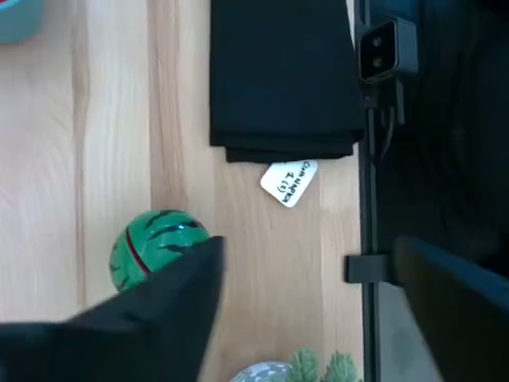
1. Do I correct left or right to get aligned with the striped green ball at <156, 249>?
left
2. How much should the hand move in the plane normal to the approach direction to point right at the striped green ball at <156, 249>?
left: 8 cm, down: 4 cm
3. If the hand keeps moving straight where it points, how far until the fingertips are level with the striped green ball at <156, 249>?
7 cm
